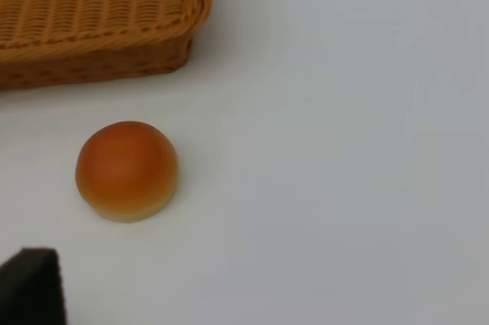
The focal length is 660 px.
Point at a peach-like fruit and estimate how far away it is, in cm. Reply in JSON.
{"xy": [126, 170], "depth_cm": 42.2}
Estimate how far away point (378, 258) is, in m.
0.414
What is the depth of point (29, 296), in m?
0.111
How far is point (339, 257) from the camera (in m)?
0.417
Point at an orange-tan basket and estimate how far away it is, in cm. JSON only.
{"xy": [51, 52], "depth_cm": 47.6}
